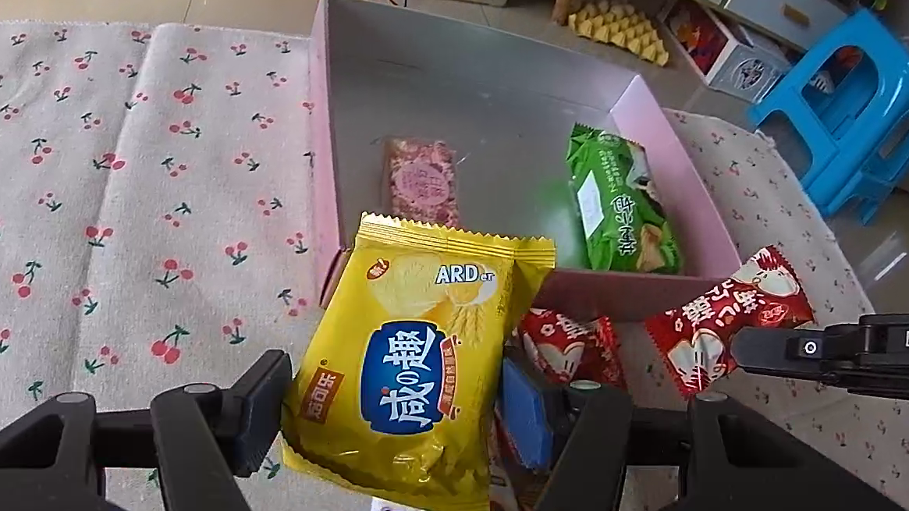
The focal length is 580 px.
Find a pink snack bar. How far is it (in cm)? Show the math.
Position in the image: (423, 179)
Opposite edges: (386, 187), (455, 180)
Size in the image = √((455 − 386)² + (187 − 180)²) = 69 px
True size ≈ 3.5 cm
Distance = focal length × true size / size in the image = 580 × 3.5 / 69 = 29.4 cm
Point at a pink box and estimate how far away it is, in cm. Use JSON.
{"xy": [661, 121], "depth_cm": 38.4}
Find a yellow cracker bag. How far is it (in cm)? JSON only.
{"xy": [415, 367], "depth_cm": 12.8}
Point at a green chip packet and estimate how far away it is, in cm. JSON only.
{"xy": [618, 203], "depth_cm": 30.1}
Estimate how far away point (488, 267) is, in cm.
15.0
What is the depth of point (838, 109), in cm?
127.7
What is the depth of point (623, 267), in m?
0.292
